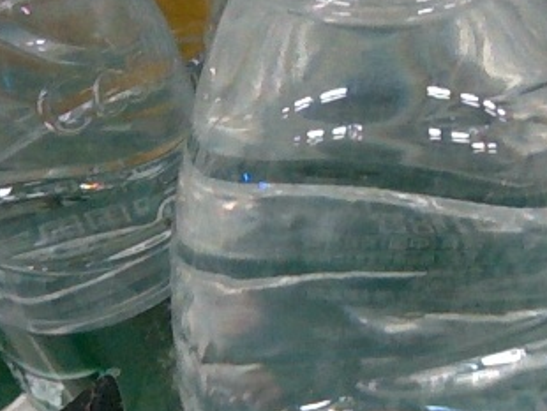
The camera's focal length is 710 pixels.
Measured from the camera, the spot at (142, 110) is 14 centimetres away.
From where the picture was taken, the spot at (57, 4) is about 13 centimetres away.
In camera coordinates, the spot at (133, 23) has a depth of 14 centimetres.
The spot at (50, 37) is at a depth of 13 centimetres.
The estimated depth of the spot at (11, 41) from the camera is 13 centimetres.
